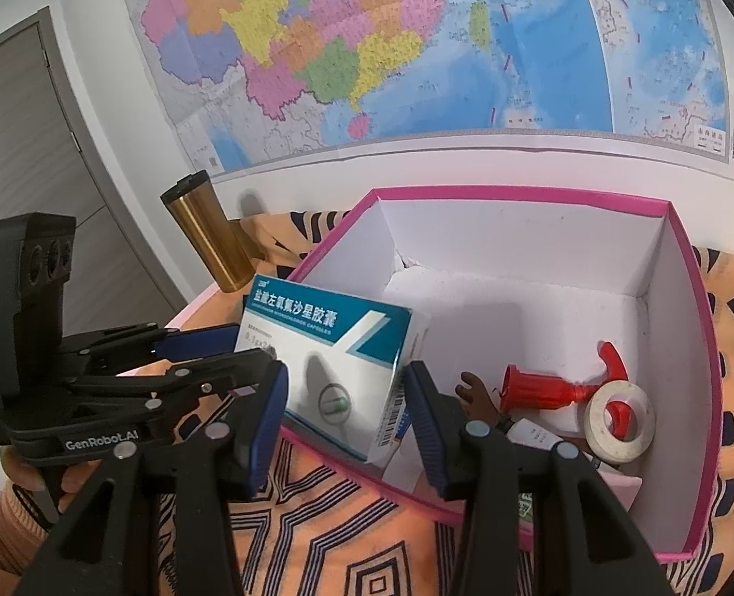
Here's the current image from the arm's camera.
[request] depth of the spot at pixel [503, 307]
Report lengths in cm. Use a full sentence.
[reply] The distance from the camera to the spot at pixel [503, 307] is 28.3 centimetres.
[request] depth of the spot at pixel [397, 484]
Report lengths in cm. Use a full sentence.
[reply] The distance from the camera to the spot at pixel [397, 484] is 17.5 centimetres.
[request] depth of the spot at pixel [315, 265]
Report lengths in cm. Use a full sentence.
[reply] The distance from the camera to the spot at pixel [315, 265] is 26.7 centimetres.
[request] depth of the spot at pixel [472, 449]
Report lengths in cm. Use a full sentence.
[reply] The distance from the camera to the spot at pixel [472, 449] is 7.2 centimetres.
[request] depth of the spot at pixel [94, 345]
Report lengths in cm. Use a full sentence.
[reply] The distance from the camera to the spot at pixel [94, 345] is 14.0 centimetres.
